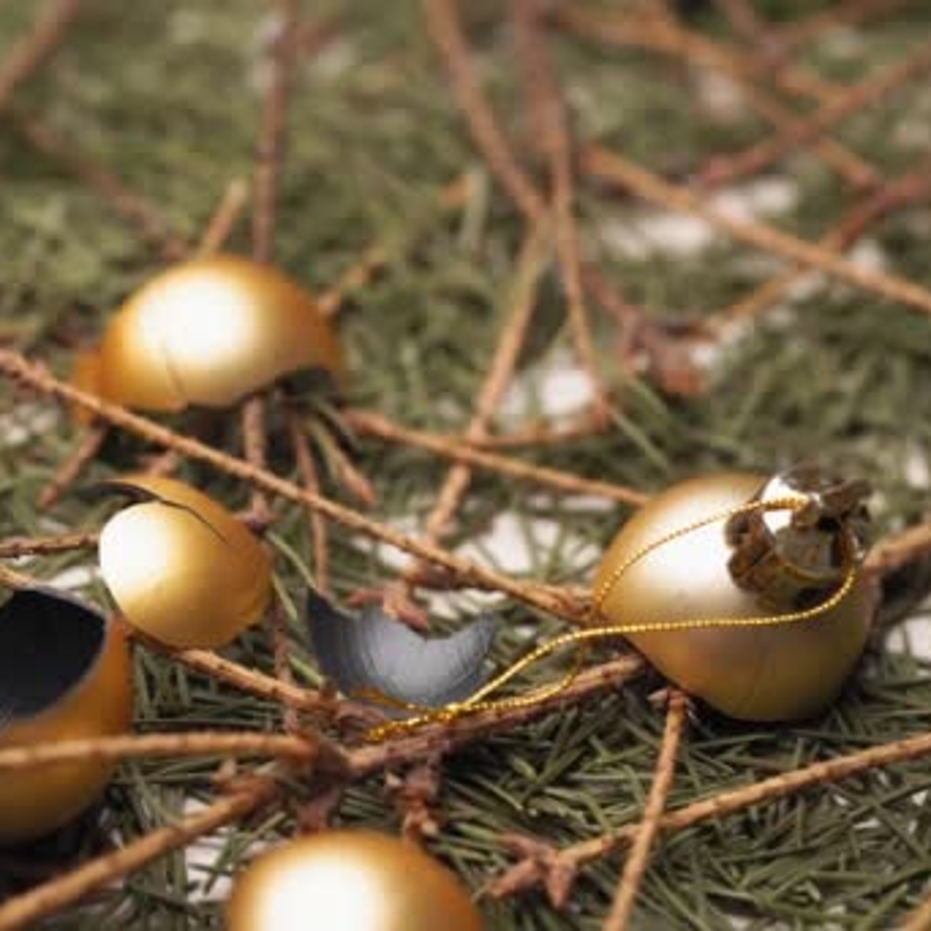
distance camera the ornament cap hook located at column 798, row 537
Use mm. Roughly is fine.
Approx. 467 millimetres.
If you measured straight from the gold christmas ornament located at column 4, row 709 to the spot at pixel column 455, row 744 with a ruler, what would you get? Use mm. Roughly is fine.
Approx. 87 millimetres.
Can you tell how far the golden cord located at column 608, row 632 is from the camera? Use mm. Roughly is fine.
Approx. 481 millimetres.
